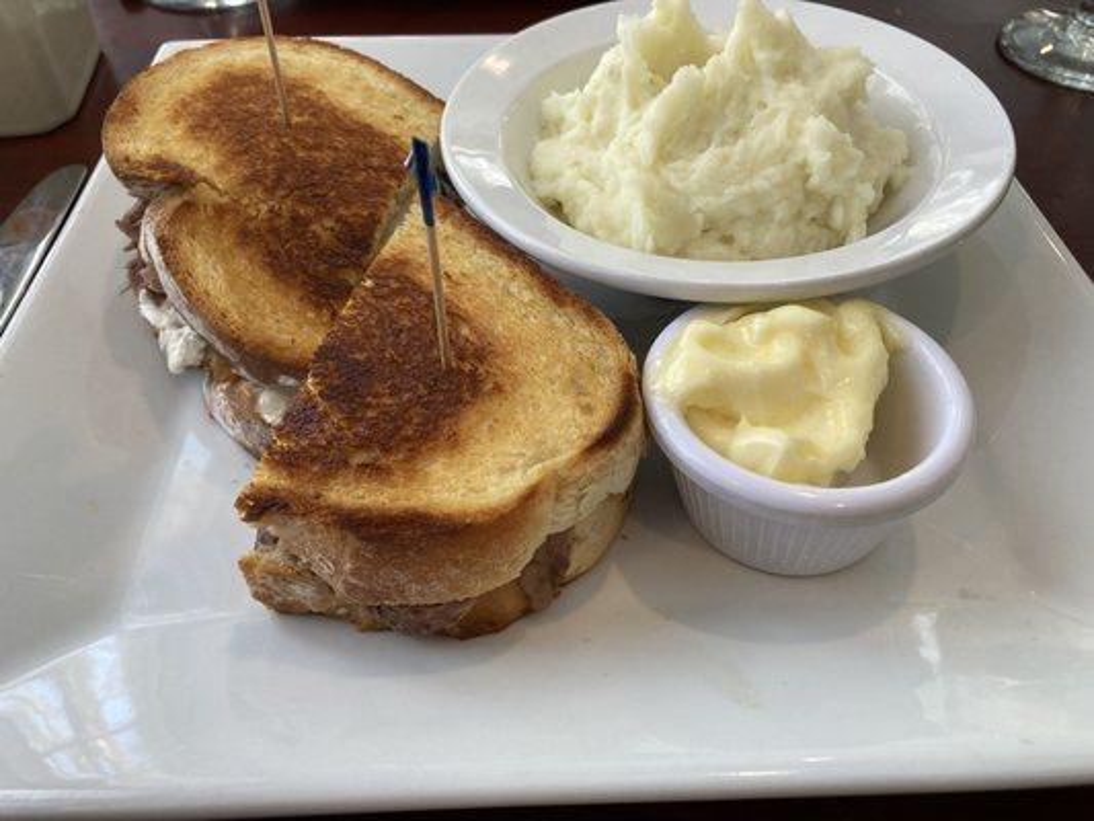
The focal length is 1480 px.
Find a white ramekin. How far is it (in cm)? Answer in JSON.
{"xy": [815, 512], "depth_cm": 30.6}
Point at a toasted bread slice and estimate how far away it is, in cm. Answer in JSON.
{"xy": [454, 429], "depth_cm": 33.0}
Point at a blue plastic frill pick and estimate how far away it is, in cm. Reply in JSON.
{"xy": [430, 220], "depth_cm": 31.5}
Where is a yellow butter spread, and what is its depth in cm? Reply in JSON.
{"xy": [783, 384], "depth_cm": 31.7}
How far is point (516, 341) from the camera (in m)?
0.353
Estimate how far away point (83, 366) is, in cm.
37.7
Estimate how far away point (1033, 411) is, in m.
0.364
